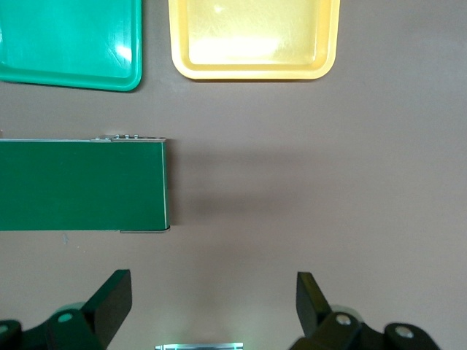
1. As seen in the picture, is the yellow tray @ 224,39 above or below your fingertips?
above
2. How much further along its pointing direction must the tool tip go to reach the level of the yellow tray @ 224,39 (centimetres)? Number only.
33.4
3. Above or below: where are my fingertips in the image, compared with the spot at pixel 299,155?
below
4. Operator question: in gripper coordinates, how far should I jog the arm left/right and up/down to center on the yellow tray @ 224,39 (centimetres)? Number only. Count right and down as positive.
[-0.4, -24.9]
